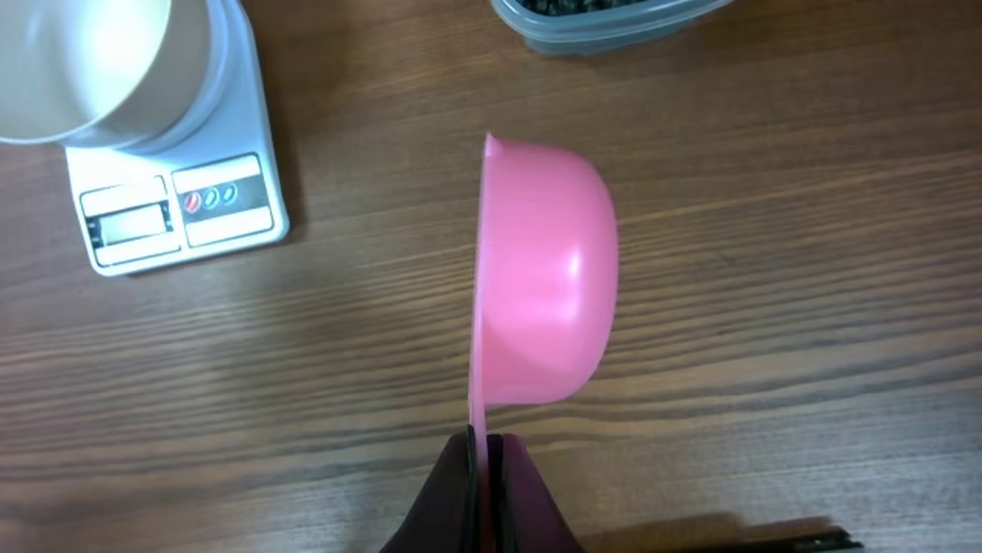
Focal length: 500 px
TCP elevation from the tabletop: 9.9 inches
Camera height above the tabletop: 13.7 inches
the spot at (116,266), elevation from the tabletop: 0.7 inches
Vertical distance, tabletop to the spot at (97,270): 0.7 inches
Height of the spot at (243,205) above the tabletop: 0.8 inches
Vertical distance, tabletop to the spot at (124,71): 1.4 inches
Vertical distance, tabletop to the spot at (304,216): 0.0 inches
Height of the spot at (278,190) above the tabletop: 0.7 inches
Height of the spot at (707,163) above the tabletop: 0.0 inches
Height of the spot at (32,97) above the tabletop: 2.3 inches
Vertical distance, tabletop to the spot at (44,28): 1.9 inches
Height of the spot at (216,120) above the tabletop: 0.9 inches
